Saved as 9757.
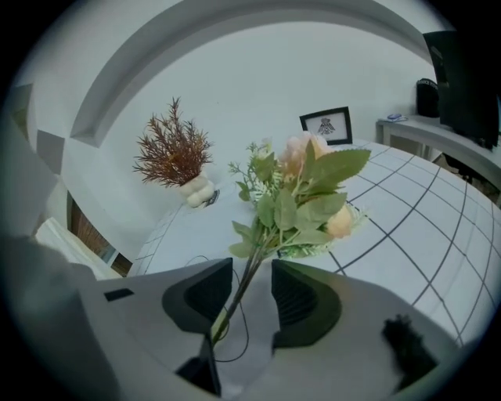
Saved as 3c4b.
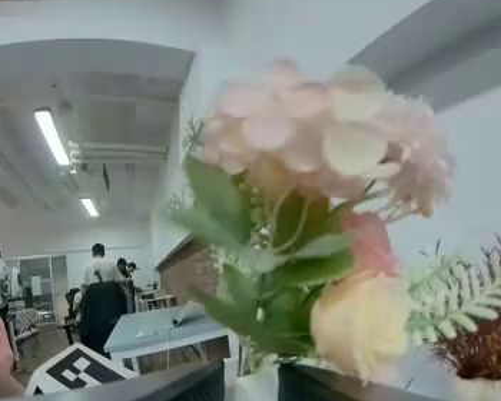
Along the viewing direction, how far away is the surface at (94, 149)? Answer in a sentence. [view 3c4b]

I'd estimate 257.3 cm.

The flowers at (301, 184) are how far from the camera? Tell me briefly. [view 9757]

About 10.6 cm from the camera.

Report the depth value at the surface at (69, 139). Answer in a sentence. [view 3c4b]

I'd estimate 246.0 cm.

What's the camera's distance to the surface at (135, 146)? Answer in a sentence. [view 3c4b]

The surface at (135, 146) sits about 283.6 cm away.

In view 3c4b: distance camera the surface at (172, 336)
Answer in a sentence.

I'd estimate 96.7 cm.

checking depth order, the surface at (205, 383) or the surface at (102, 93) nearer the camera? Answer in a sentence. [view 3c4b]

It's the surface at (205, 383).

